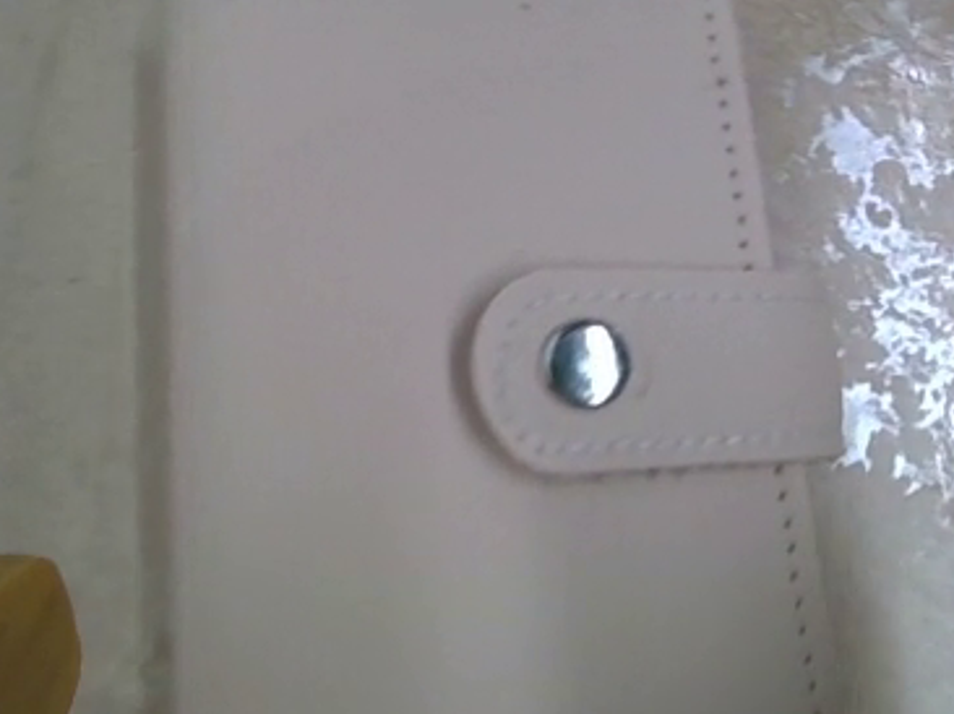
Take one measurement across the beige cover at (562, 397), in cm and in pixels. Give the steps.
Actual size ≈ 8.0 cm
Edge pixels: (174, 403), (838, 394)
Apparent size = √((838 - 174)² + (403 - 394)²) = 664 px
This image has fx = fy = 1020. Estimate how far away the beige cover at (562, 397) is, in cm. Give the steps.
Depth = focal length × actual size / apparent size = 1020 × 8.0 / 664 = 12.3 cm
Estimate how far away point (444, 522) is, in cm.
11.7
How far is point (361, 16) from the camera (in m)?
0.127
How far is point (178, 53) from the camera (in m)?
0.130
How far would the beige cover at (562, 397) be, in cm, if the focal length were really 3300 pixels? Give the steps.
Depth = focal length × actual size / apparent size = 3300 × 8.0 / 664 = 39.8 cm
